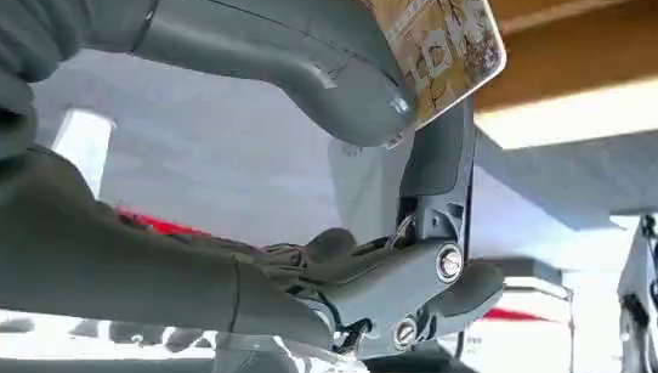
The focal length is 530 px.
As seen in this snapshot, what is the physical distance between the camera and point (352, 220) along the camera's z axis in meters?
1.225

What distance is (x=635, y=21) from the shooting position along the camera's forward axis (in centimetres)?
16.9

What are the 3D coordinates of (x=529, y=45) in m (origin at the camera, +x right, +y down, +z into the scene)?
(0.080, -0.056, 0.198)

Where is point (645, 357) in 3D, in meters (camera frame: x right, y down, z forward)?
(1.040, 0.567, 1.641)

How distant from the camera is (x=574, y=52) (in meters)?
0.182

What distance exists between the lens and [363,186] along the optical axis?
47.67 inches

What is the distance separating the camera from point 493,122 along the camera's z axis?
0.701 ft

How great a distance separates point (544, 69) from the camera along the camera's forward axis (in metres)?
0.190

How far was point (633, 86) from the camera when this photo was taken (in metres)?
0.166

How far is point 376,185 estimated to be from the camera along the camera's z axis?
118.0 centimetres

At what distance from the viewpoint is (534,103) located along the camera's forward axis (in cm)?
18.9
